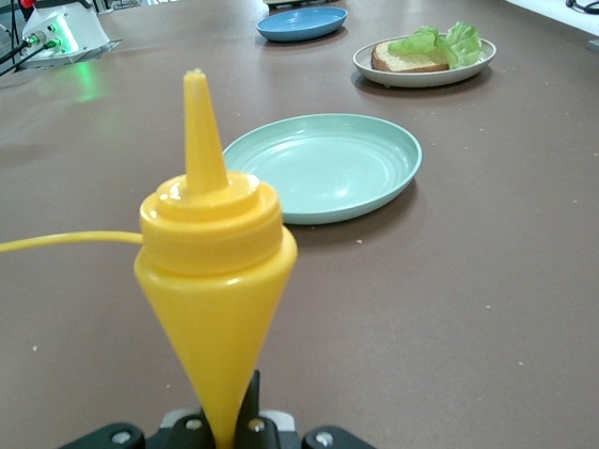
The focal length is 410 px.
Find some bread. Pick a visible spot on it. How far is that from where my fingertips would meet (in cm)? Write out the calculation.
Where the fingertips would meet: pixel (237, 395), depth ≈ 16.4 cm
Bread: pixel (387, 62), depth ≈ 60.0 cm
Ahead = object depth − fingertip depth = 60.0 − 16.4 = 43.6 cm
Right of the fingertips ≈ 18.9 cm
Down from the fingertips ≈ -32.7 cm
Total distance = √(ahead² + right² + down²) = √(43.6² + 18.9² + (-32.7)²) = 57.7 cm
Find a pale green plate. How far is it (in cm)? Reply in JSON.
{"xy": [334, 167], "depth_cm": 41.8}
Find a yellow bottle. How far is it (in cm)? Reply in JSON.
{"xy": [214, 263], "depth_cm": 9.5}
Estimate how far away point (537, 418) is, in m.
0.207
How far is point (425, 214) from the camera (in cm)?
34.8
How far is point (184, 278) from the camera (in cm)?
9.7
